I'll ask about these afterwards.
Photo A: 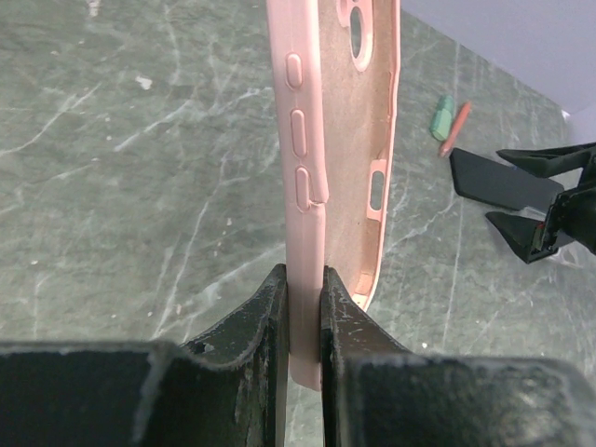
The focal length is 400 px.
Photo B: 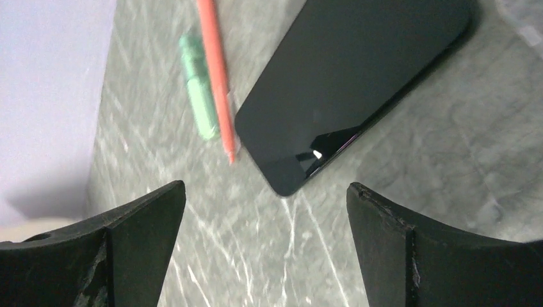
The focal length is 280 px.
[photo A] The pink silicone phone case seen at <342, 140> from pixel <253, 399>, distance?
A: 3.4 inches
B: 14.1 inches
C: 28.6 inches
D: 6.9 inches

A

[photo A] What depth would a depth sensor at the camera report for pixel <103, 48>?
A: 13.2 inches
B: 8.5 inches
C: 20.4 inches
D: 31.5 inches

A

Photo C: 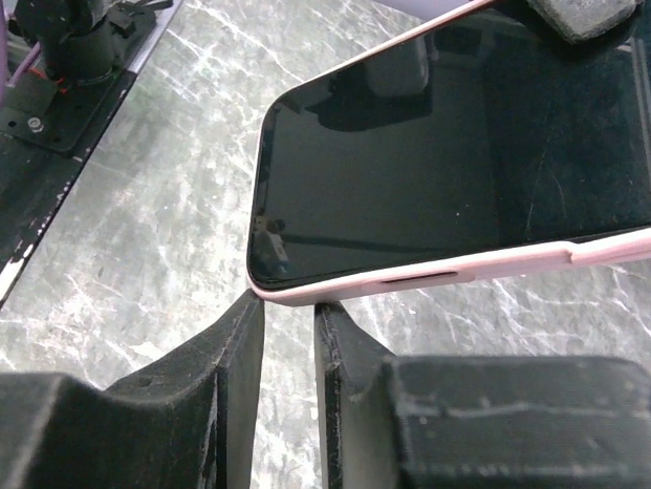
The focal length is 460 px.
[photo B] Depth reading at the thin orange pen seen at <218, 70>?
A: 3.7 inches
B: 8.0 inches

B

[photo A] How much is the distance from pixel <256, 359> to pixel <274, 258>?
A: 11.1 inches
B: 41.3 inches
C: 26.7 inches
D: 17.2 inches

A

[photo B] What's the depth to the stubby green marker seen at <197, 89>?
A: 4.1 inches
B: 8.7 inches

B

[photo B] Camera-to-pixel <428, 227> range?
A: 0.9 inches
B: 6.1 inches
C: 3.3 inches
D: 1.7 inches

C

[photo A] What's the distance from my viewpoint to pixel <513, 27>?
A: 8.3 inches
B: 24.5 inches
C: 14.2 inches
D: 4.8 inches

B

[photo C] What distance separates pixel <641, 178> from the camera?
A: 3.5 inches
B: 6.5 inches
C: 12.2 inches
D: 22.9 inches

A

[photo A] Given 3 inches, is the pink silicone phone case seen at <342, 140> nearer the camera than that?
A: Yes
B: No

B

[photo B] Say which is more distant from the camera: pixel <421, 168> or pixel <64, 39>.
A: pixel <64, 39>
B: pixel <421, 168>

A

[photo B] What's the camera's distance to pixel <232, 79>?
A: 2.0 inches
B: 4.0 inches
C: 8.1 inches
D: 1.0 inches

C

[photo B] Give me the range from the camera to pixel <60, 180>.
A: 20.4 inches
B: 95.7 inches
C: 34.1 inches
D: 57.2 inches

A

